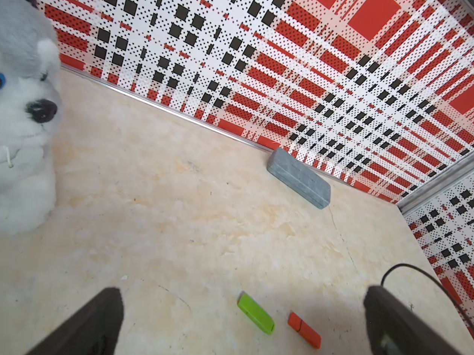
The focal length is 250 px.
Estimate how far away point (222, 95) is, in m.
0.58
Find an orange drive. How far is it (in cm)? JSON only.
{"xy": [304, 329], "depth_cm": 37.1}
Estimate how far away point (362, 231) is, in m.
0.63
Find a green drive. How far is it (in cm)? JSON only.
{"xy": [255, 313], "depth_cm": 34.5}
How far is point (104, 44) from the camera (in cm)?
47.5
